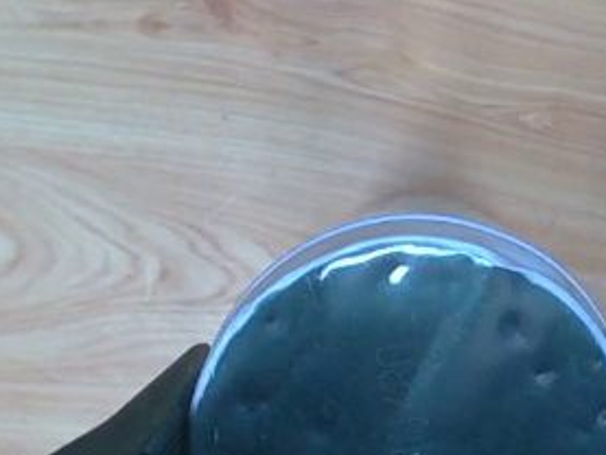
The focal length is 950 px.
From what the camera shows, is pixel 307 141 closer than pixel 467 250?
No

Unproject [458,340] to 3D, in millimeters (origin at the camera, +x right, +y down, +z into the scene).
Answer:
(18, 13, 109)

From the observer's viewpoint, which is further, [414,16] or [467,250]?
[414,16]

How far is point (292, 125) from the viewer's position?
28.7 cm

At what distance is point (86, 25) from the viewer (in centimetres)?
29.5

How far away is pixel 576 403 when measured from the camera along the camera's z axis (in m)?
0.108

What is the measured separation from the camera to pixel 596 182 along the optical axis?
27.4 centimetres

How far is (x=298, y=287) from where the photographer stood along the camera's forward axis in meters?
0.112

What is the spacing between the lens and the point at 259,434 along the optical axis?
0.368 feet

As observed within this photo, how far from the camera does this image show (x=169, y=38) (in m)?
0.291

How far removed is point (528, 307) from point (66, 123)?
214mm

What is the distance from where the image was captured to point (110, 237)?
11.62 inches

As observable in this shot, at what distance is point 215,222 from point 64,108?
56mm

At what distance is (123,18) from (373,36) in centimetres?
7.4

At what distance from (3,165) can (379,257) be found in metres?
0.213

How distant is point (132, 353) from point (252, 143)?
73 mm

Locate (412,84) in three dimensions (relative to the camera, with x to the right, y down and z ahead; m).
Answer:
(0.033, -0.042, 0.281)

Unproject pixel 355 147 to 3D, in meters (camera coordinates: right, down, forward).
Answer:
(0.017, -0.023, 0.284)

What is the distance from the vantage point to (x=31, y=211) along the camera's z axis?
0.298 metres

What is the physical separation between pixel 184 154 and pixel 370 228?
0.590ft
